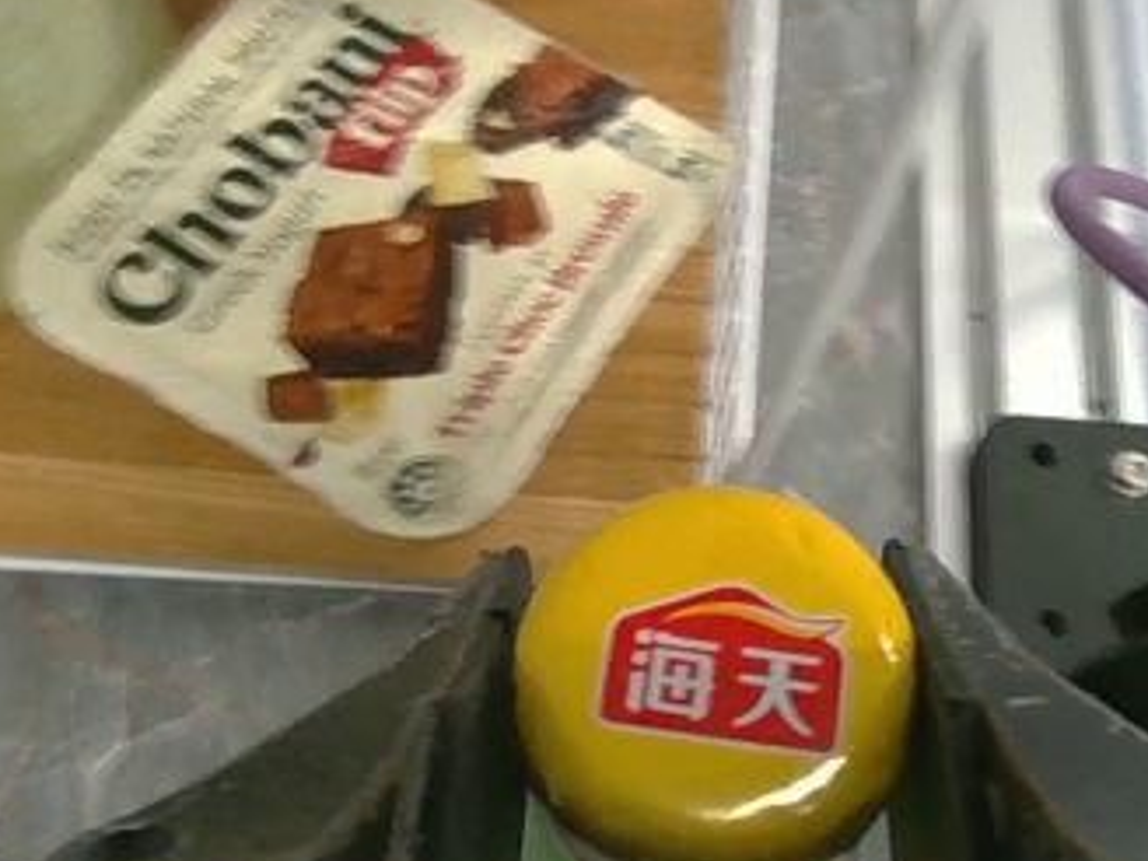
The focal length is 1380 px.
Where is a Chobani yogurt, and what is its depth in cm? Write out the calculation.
Pixel: (383, 218)
Edge pixels: (146, 99), (599, 365)
Span in the image = √((599 − 146)² + (365 − 99)²) = 525 px
Physical span ≈ 10.6 cm
Depth = focal length × physical span / span in the image = 1380 × 10.6 / 525 = 27.9 cm
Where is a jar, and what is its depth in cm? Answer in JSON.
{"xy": [719, 656], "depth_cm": 11.0}
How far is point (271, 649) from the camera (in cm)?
29.1
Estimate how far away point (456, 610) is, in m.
0.125
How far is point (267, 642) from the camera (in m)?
0.292
